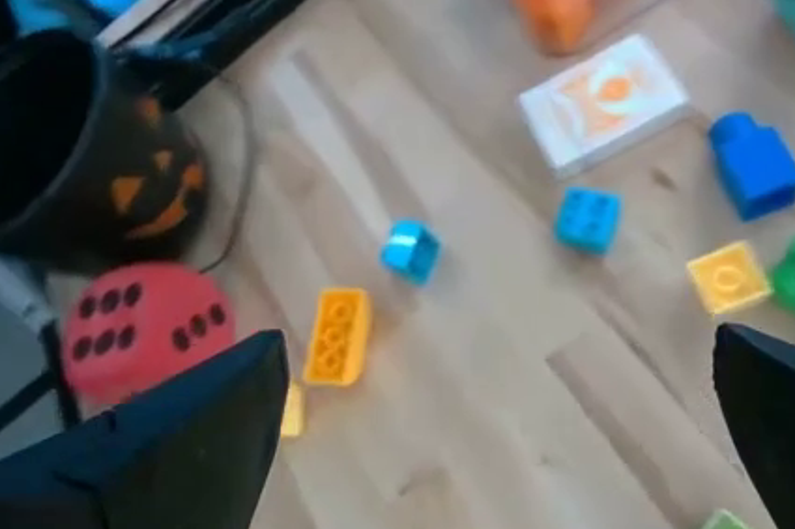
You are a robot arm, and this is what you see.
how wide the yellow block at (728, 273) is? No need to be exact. around 0.04 m
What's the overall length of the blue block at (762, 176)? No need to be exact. around 0.06 m
